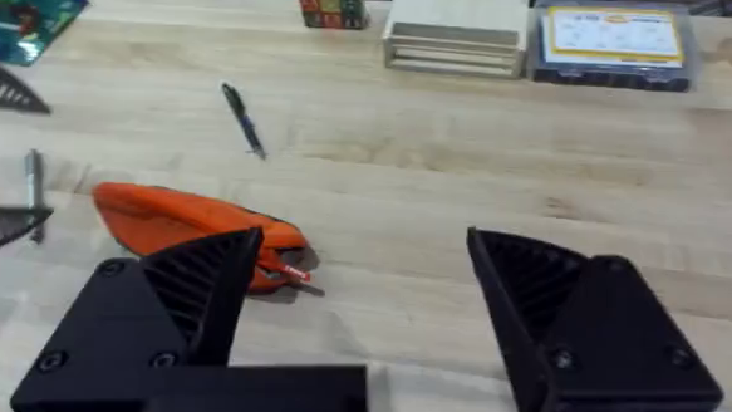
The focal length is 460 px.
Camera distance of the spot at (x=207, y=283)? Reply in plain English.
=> I'd say 14.5 centimeters.
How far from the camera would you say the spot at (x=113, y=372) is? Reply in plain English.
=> It's roughly 10.5 centimeters from the lens.
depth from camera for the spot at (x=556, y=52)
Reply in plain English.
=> Roughly 58.5 centimeters from the viewpoint.
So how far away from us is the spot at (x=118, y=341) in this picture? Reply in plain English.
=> Maybe 11.4 centimeters.
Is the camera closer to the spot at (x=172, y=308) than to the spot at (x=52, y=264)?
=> yes
